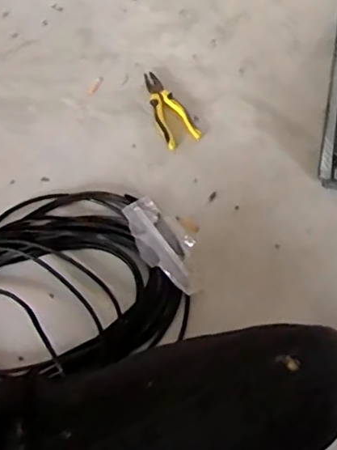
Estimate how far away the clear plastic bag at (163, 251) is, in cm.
109.3
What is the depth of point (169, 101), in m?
1.24
